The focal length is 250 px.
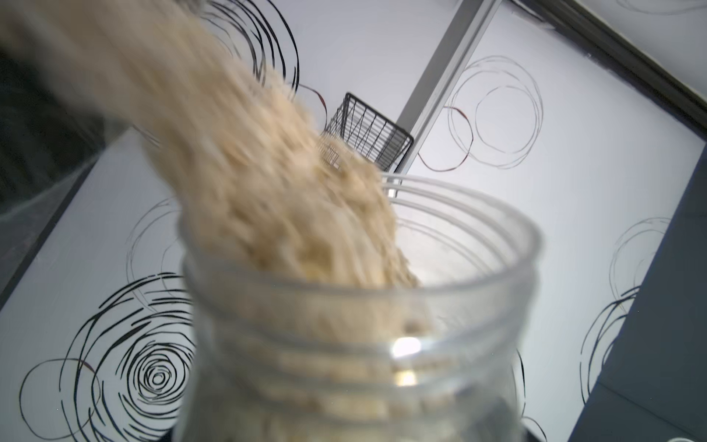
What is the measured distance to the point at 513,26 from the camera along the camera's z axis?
0.489 m

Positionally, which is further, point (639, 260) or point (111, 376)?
point (639, 260)

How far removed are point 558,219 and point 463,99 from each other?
0.943 feet

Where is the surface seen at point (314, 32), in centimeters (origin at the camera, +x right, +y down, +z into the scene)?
(-5.9, -32.6, 46.0)

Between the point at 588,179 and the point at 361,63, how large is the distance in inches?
19.52

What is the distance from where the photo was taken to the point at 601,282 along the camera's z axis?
481 millimetres

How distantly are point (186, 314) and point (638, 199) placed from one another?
2.894 ft

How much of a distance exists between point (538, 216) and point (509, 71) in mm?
271

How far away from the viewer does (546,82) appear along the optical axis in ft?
1.612

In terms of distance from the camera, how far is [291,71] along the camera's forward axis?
1.491 feet

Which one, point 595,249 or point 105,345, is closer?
point 105,345

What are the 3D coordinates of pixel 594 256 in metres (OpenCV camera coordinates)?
(0.486, 0.067, 0.483)

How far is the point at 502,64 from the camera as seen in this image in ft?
1.597

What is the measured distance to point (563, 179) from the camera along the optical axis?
487mm

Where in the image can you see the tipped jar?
(355, 325)

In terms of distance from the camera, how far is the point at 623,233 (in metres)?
0.488

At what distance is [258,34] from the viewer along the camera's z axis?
44.5 centimetres
